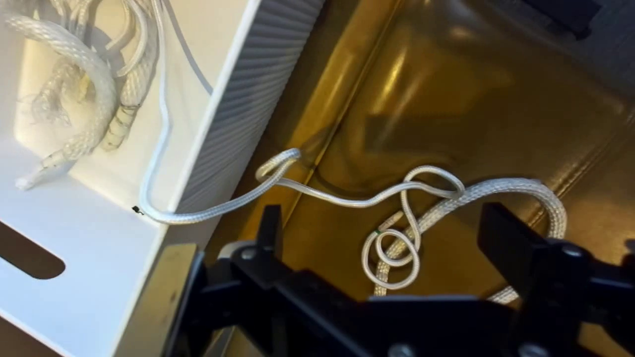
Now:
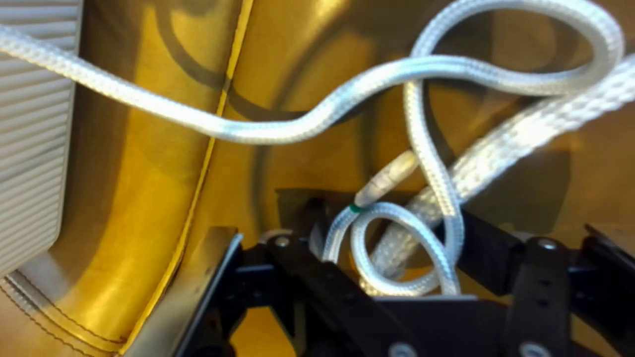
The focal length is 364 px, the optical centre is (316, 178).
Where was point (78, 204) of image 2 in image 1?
[221, 235]
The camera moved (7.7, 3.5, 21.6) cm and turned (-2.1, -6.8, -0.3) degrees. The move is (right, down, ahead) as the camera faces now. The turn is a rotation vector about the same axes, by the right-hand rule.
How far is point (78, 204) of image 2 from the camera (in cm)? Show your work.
Match in image 1: (221, 235)
Lens distortion: small
Without the rotation = (221, 235) rotated by (2.1, 6.8, 0.3) degrees = (266, 220)
Parallax in x = 266 − 78 = 188 px
Pixels from centre = 266 − 316 = -50 px
Depth = (focal length × move right − pixels from centre × move ahead) / parallax = (364 × 7.7 − (-50) × 21.6) / 188 = (2802.8 − (-1080)) / 188 = 3882.8 / 188 = 20.7 cm
